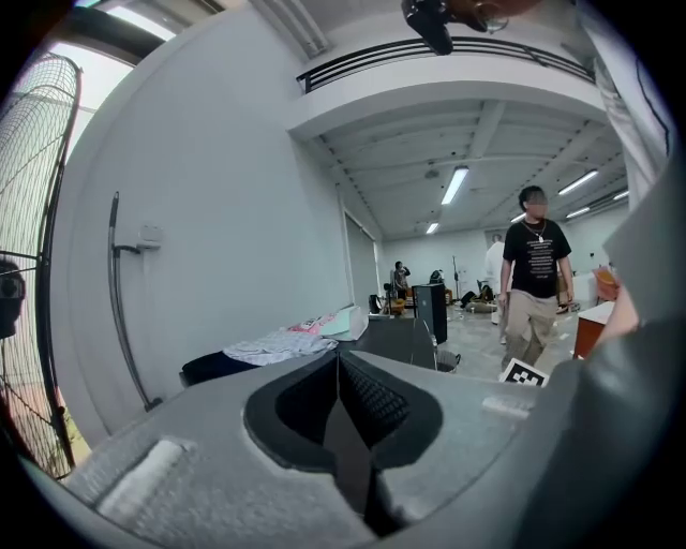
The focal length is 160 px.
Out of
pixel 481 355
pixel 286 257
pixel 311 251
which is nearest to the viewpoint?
pixel 286 257

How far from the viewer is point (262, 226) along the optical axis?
33.75 inches

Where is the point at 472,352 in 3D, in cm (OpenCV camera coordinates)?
(201.3, 121.9, 191.5)

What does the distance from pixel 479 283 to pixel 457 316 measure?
172.1 centimetres

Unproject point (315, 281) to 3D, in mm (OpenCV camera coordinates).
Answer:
(-207, 77, 1359)

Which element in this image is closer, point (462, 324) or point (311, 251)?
point (311, 251)

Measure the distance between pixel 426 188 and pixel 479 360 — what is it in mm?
3046

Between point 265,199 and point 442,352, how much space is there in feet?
6.488

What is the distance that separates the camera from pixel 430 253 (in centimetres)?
460.4

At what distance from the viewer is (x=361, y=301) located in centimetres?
328.5

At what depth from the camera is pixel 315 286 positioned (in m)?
1.348

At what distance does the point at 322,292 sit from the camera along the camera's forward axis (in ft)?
4.711

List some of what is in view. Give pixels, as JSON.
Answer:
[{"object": "person", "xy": [533, 273]}]

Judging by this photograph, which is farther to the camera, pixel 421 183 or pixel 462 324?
pixel 462 324

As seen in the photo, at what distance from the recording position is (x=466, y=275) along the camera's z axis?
4.314 metres

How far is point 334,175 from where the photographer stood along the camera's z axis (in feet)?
6.757

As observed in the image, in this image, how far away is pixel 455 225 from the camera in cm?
422.8

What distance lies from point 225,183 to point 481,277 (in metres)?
6.215
